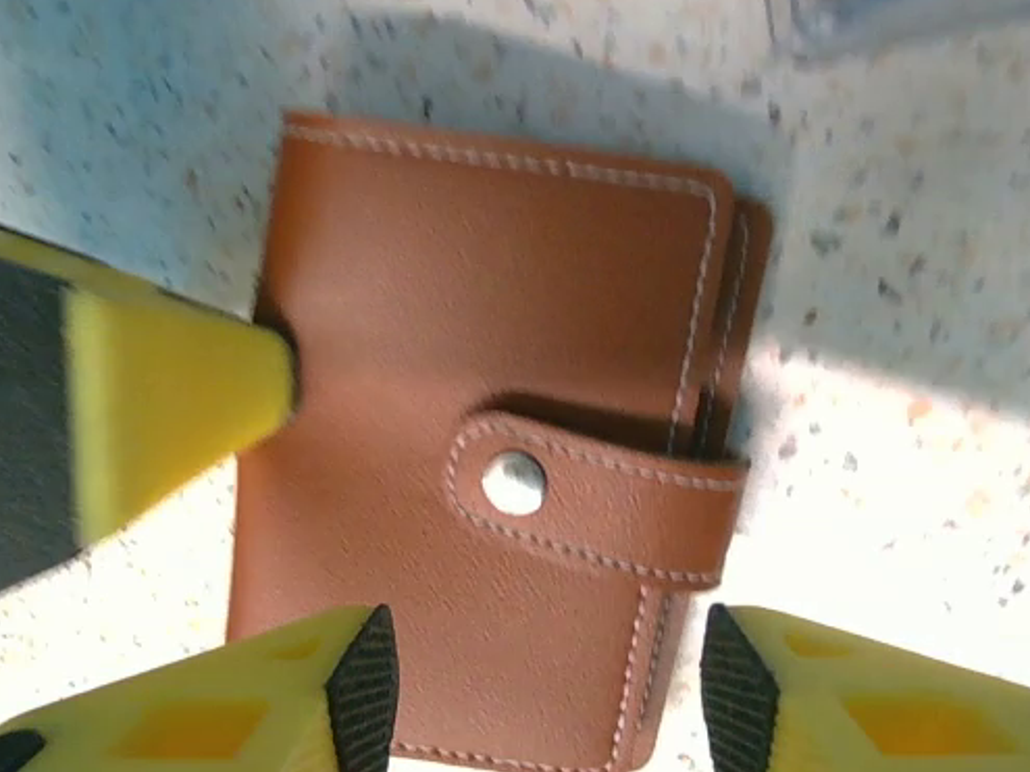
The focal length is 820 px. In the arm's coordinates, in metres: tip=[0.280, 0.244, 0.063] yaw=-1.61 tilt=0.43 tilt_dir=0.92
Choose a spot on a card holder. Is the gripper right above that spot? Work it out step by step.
Card holder: at (517, 319)
Going straight down, the gripper lands at: (627, 523)
Gap right in the picture ≈ -0.018 m
Gap up in the picture ≈ 0.030 m
Picture right, in the arm's axes = (cos(yaw), sin(yaw)) = (cos(-1.61), sin(-1.61)) = (-0.039, -0.999)
Picture up, in the arm's axes = (-sin(yaw), cos(yaw)) = (0.999, -0.039)
Move = gap right · picture right + gap up · picture up = -0.018 · (-0.039, -0.999) + 0.030 · (0.999, -0.039) = (0.031, 0.017) m
New position = tip + move = (0.280, 0.244) + (0.031, 0.017) = (0.311, 0.261) m
Length of the move = √(0.031² + 0.017²) = 0.035 m
Lined up (within 0.02 m)? 0.035 ≥ 0.02, so no
